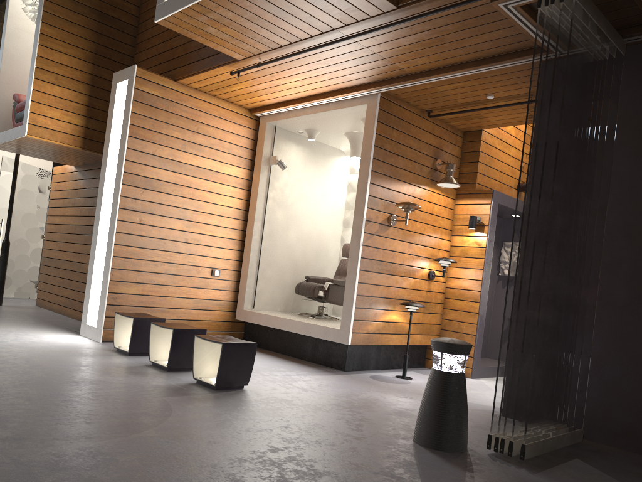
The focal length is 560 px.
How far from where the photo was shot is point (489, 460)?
340 centimetres

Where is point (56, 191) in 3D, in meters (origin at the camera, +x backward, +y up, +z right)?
(-8.91, 1.25, -4.24)

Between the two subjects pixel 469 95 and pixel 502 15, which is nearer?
pixel 502 15

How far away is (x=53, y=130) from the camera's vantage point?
22.0ft

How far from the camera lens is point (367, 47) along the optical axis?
493cm

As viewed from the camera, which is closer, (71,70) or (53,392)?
(53,392)

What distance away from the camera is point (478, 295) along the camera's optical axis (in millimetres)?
6758

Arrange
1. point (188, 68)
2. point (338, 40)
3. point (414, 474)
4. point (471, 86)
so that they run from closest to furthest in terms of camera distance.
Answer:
1. point (414, 474)
2. point (338, 40)
3. point (471, 86)
4. point (188, 68)

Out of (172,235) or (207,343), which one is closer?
(207,343)

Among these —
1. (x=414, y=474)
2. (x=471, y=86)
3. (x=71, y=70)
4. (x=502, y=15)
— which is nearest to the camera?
(x=414, y=474)

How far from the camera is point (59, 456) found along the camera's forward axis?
2613mm

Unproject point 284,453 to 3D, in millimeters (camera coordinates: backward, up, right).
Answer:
(-3059, -1016, -202)

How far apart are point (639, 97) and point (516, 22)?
3.70ft

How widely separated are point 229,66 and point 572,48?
3.50 metres

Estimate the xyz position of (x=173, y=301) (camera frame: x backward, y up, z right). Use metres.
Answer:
(-6.67, -0.39, -1.77)

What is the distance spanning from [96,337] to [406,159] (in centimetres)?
401

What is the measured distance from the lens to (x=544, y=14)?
3.66 m

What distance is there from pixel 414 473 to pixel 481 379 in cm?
408

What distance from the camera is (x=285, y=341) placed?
684cm

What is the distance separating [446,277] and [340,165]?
2.40 m

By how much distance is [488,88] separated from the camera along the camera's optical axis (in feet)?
18.1

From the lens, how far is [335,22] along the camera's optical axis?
452cm

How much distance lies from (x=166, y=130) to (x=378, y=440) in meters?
4.51
